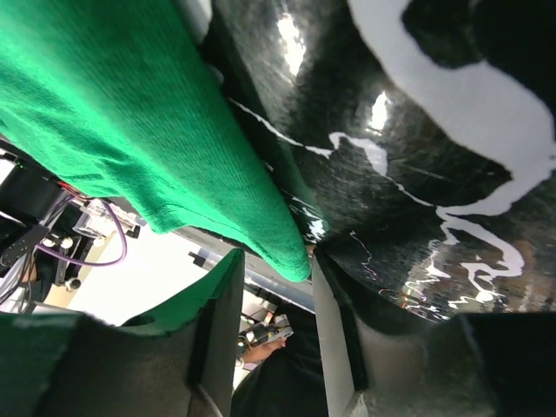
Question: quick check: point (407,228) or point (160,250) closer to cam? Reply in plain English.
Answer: Looks like point (407,228).

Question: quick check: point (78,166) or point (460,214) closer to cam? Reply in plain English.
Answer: Looks like point (460,214).

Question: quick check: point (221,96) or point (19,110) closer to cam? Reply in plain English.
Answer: Looks like point (221,96).

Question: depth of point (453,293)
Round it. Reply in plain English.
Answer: Maybe 11cm.

